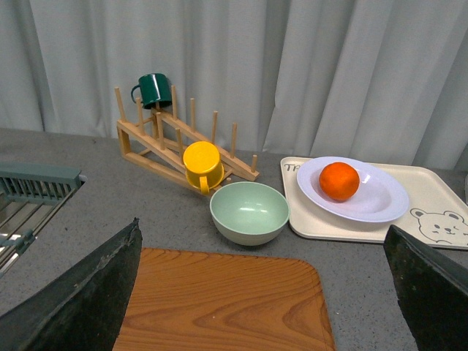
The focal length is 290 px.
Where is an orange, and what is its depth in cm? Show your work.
Position in the image: (340, 182)
Opposite edges: (325, 166), (353, 195)
Span in the image = sqrt((353 - 325)^2 + (195 - 166)^2) = 40 px
Physical span: about 7.9 cm
Distance = focal length * physical span / span in the image = 290 * 7.9 / 40 = 57.3 cm
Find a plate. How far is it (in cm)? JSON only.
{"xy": [380, 201], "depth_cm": 61.9}
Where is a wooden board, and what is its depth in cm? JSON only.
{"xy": [219, 300], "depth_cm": 39.4}
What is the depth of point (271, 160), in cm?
75.5
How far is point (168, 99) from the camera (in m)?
0.703
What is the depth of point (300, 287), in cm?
41.9
